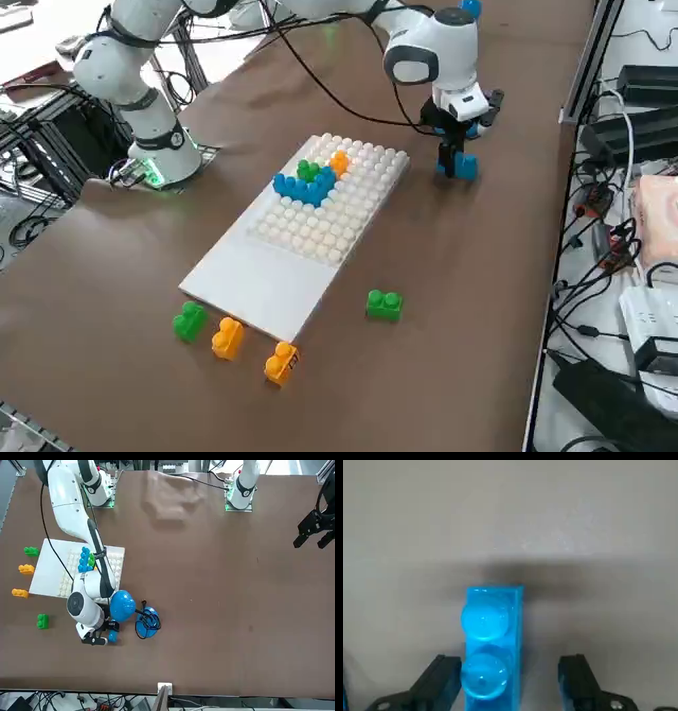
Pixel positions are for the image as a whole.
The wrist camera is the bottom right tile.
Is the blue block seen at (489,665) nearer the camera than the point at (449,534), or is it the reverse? blue block seen at (489,665)
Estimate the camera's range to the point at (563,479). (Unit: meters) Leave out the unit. 0.180
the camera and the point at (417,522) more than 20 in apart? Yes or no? no
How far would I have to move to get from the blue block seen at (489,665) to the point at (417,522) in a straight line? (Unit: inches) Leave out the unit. 4.9
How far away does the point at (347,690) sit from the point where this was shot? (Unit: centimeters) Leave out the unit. 21.7
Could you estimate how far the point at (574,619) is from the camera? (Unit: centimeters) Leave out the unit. 18.6
